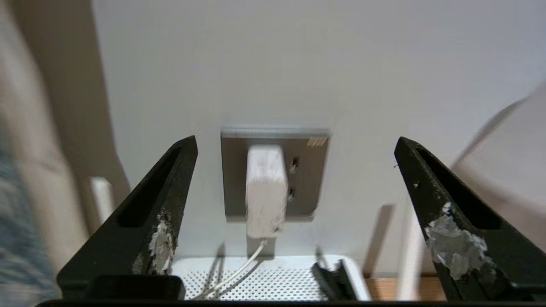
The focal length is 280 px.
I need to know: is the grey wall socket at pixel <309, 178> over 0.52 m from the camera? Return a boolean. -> false
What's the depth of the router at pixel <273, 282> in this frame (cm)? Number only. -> 29.2
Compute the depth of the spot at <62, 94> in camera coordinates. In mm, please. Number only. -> 221
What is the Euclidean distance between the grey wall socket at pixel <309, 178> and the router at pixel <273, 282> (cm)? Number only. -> 12.1
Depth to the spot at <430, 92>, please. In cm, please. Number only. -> 24.2
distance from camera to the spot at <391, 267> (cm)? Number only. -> 33.8
